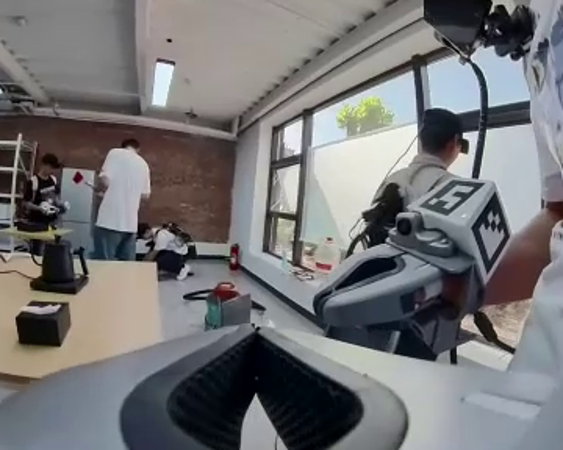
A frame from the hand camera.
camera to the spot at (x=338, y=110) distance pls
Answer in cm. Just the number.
267.0

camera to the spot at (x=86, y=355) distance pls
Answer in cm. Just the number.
40.9

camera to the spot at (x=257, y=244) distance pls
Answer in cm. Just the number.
397.3

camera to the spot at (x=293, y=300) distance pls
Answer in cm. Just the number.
276.3

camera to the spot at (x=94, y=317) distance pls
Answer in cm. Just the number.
57.1

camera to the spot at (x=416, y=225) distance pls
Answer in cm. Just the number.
21.5

